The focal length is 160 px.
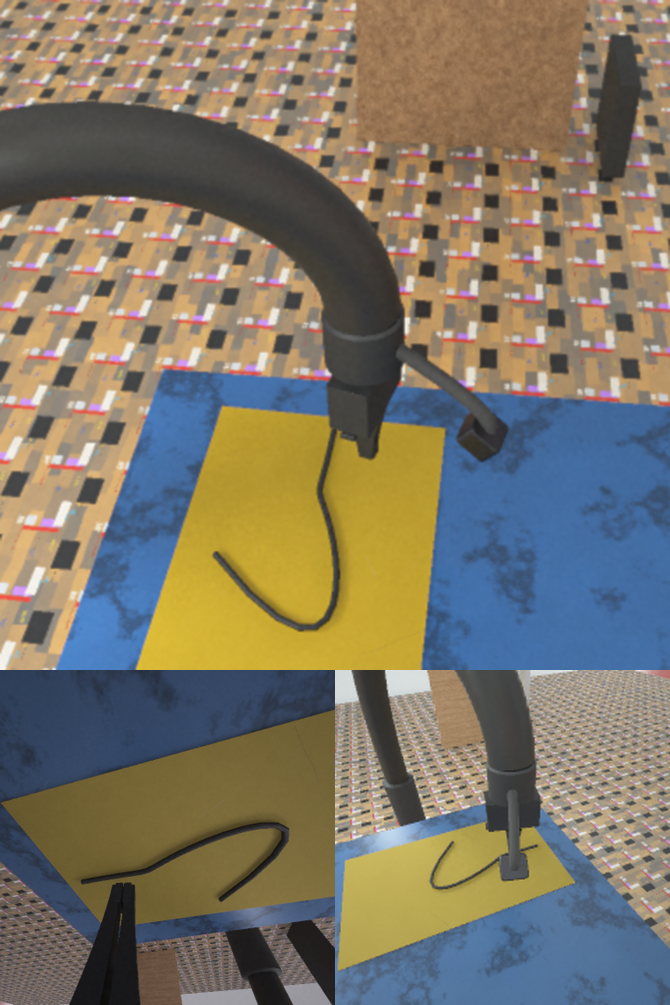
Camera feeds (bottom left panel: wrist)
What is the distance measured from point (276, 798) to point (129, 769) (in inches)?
5.35

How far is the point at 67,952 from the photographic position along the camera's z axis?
1980 millimetres

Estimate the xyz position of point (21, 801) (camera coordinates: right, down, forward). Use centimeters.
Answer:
(-13.5, -3.3, 13.4)

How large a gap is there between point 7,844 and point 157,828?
0.548 ft

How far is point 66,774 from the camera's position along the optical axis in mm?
128

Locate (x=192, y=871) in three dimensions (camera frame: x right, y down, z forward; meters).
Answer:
(0.029, 0.042, 0.211)

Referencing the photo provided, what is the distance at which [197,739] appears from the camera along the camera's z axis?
128 millimetres

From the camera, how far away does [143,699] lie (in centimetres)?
10.9

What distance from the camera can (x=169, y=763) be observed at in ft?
0.438

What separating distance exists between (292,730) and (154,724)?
0.102m

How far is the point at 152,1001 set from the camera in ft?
5.744

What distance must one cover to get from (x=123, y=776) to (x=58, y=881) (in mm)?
167

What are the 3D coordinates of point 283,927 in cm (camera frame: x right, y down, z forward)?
(124.6, 99.4, 198.4)

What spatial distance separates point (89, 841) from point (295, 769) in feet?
0.657

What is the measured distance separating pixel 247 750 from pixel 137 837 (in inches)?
4.76

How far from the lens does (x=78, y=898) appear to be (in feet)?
0.737

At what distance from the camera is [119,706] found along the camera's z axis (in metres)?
0.110

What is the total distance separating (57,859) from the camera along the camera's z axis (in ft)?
0.582
